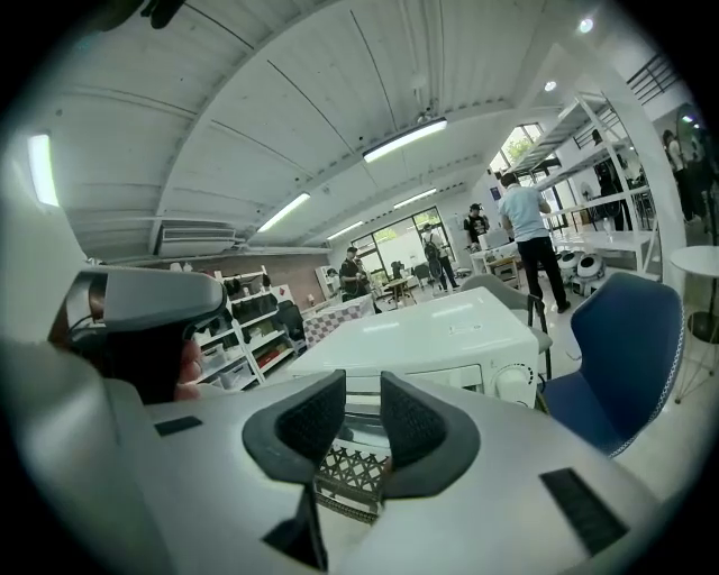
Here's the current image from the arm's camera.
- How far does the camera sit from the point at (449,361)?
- approximately 0.18 m
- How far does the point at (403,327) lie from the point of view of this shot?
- approximately 0.33 m
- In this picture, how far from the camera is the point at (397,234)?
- approximately 4.68 m
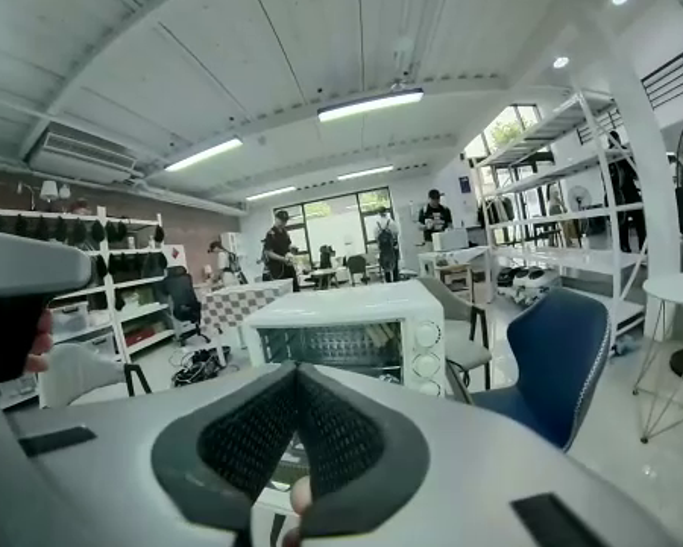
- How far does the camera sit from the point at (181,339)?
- approximately 2.99 m
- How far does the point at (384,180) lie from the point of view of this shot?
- approximately 4.97 m
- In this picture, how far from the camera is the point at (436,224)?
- approximately 3.35 m
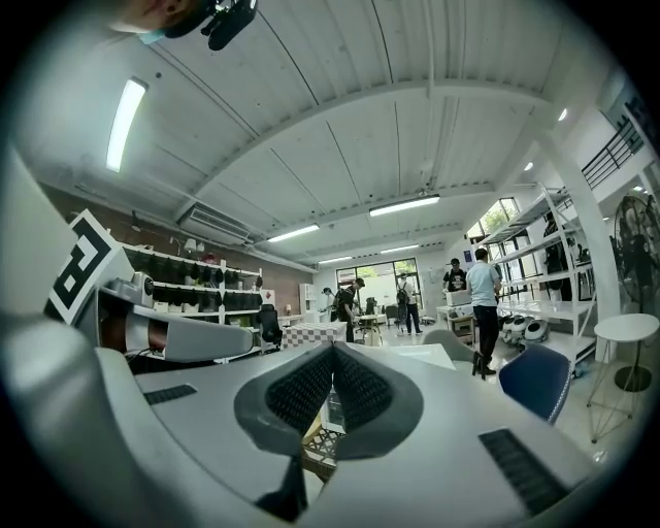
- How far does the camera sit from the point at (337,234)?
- approximately 4.28 m
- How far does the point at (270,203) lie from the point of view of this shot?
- approximately 2.65 m
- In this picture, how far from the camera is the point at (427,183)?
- approximately 2.32 m
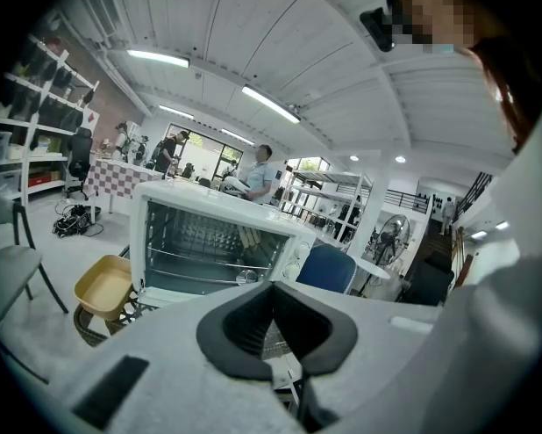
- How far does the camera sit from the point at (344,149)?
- approximately 2.83 m
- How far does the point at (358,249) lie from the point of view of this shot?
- approximately 2.22 m
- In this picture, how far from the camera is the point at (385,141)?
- approximately 1.99 m
